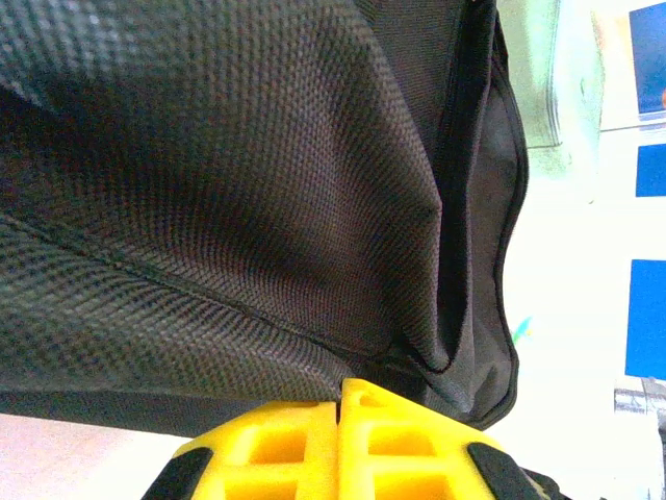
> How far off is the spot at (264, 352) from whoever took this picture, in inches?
2.9 inches
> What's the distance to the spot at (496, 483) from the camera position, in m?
0.054 metres
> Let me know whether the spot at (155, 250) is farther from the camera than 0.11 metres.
no
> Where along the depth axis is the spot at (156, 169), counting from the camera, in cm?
6.5 centimetres
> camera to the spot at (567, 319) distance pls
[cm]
72.0 centimetres
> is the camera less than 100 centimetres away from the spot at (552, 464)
yes
